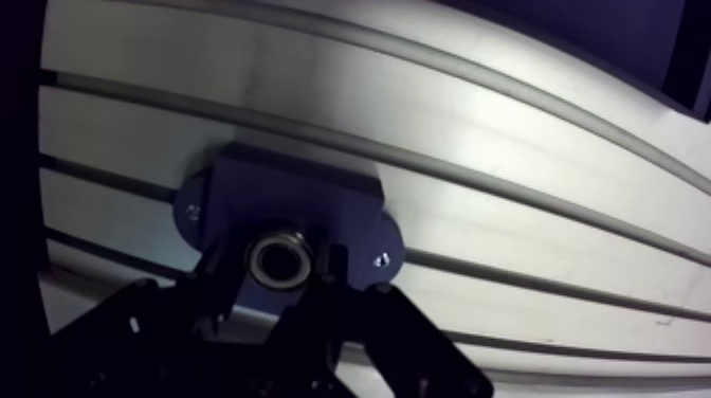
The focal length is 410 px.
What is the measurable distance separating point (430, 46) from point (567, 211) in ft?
0.402

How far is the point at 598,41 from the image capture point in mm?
159

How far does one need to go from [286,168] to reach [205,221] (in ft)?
0.148

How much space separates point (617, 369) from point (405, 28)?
31.1cm

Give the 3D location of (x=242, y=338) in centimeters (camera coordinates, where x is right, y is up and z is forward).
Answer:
(-6.5, -7.7, 22.9)

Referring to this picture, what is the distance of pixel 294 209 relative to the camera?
0.176m

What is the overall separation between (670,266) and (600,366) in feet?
0.325

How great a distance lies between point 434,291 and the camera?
224 mm

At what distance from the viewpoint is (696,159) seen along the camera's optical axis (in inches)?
7.44

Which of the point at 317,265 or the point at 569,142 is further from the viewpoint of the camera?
the point at 569,142

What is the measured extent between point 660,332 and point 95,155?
421mm

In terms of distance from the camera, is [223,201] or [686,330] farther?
[686,330]

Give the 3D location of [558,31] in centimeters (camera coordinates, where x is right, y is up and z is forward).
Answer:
(9.7, 8.4, 15.8)

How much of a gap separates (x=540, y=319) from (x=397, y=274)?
11.0 centimetres

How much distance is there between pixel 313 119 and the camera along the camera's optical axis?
183mm

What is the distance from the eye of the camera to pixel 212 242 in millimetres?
181

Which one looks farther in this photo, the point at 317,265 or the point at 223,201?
the point at 223,201

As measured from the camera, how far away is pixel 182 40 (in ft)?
0.541

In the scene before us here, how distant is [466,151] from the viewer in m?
0.190

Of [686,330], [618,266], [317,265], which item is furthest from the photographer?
[686,330]

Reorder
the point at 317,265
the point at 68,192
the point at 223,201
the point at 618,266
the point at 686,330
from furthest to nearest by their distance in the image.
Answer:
the point at 686,330, the point at 618,266, the point at 68,192, the point at 223,201, the point at 317,265

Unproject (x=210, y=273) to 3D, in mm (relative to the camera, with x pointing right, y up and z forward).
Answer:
(-50, -22, 137)

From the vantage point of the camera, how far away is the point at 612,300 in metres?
0.239
